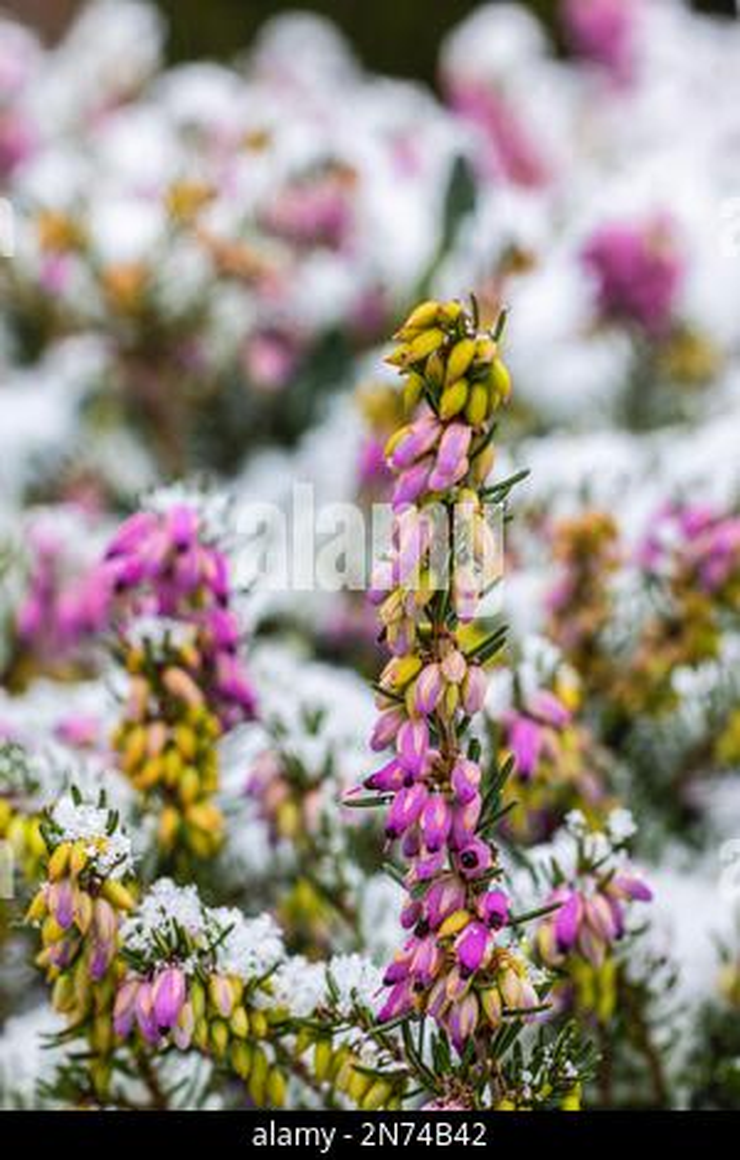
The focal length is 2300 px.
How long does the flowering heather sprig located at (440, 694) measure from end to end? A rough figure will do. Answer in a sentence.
A ruler laid along the flowering heather sprig located at (440, 694) would read about 0.08 metres.
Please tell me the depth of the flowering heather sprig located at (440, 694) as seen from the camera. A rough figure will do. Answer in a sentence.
The photo places the flowering heather sprig located at (440, 694) at a depth of 0.24 metres.
